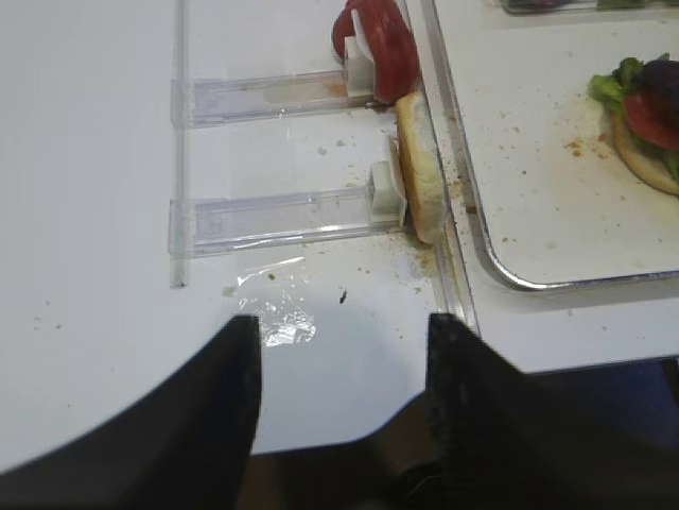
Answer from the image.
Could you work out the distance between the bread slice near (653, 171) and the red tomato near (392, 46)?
191mm
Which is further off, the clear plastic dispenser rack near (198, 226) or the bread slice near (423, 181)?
the clear plastic dispenser rack
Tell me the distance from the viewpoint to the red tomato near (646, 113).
333mm
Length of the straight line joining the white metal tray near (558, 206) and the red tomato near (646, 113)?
78mm
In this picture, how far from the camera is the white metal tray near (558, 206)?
349mm
